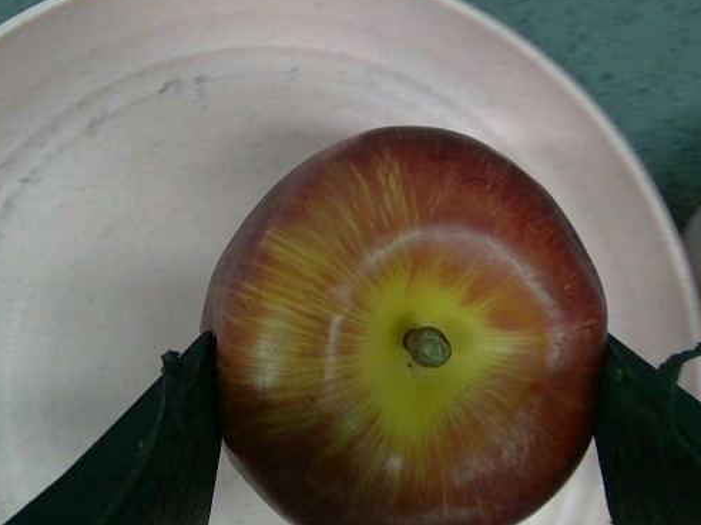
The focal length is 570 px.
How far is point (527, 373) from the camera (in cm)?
9.0
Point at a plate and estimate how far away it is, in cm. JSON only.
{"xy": [83, 160], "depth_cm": 15.7}
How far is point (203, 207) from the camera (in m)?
0.163
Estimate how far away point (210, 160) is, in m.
0.165
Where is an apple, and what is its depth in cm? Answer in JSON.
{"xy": [406, 313], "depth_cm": 9.0}
